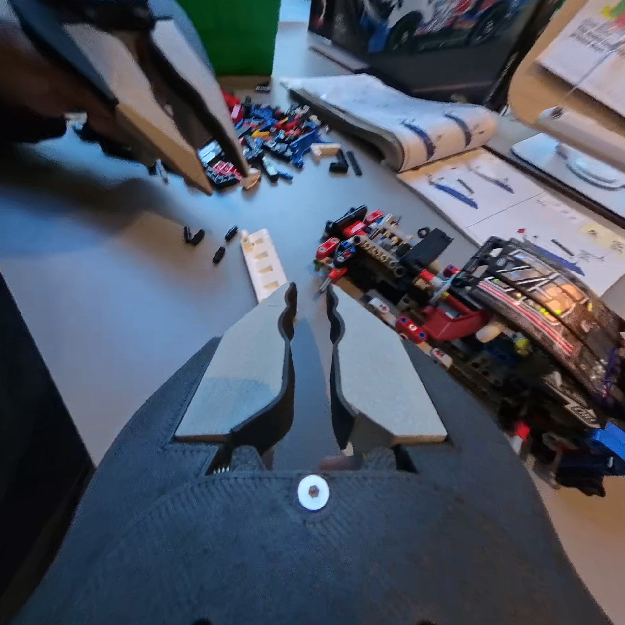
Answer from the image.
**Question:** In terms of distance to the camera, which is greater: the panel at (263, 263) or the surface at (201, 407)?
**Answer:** the panel at (263, 263)

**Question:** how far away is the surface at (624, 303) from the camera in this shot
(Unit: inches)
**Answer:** about 10.6 in

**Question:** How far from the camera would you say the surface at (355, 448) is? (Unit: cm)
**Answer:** about 7.4 cm

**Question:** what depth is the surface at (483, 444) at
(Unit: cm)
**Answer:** about 6.2 cm

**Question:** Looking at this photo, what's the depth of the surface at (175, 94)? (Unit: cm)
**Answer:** about 18.7 cm

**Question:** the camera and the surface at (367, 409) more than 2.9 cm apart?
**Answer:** yep

